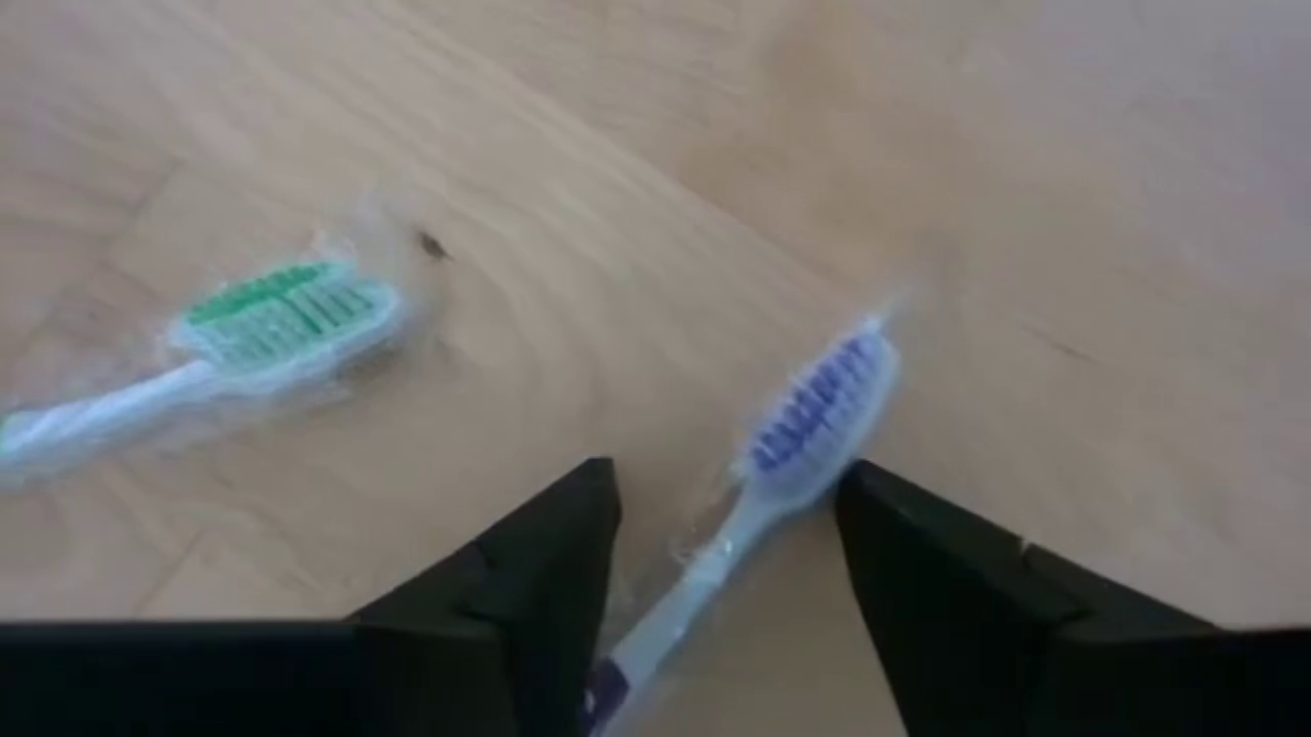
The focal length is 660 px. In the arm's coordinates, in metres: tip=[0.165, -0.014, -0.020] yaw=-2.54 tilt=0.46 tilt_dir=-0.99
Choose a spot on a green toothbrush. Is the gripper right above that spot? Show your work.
Green toothbrush: at (216, 349)
Where the gripper would land: (722, 484)
Gap right in the picture ≈ -0.074 m
Gap up in the picture ≈ 0.019 m
Picture right, in the arm's axes = (cos(yaw), sin(yaw)) = (cos(-2.54), sin(-2.54)) = (-0.824, -0.566)
Picture up, in the arm's axes = (-sin(yaw), cos(yaw)) = (0.566, -0.824)
Move = gap right * picture right + gap up * picture up = -0.074 * (-0.824, -0.566) + 0.019 * (0.566, -0.824) = (0.072, 0.026) m
New position = tip + move = (0.165, -0.014) + (0.072, 0.026) = (0.237, 0.012) m
Distance to move = sqrt(0.072^2 + 0.026^2) = 0.077 m
Lined up (within 0.02 m)? 0.077 >= 0.02, so no
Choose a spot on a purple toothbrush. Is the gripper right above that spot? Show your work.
Purple toothbrush: at (789, 461)
Where the gripper would land: (722, 484)
Gap right in the picture ≈ 0.009 m
Gap up in the picture ≈ 0.004 m
Picture right, in the arm's axes = (cos(yaw), sin(yaw)) = (cos(-2.54), sin(-2.54)) = (-0.824, -0.566)
Picture up, in the arm's axes = (-sin(yaw), cos(yaw)) = (0.566, -0.824)
Move = gap right * picture right + gap up * picture up = 0.009 * (-0.824, -0.566) + 0.004 * (0.566, -0.824) = (-0.005, -0.008) m
New position = tip + move = (0.165, -0.014) + (-0.005, -0.008) = (0.160, -0.022) m
Distance to move = sqrt((-0.005)^2 + (-0.008)^2) = 0.009 m
Lined up (within 0.02 m)? 0.009 < 0.02, so yes
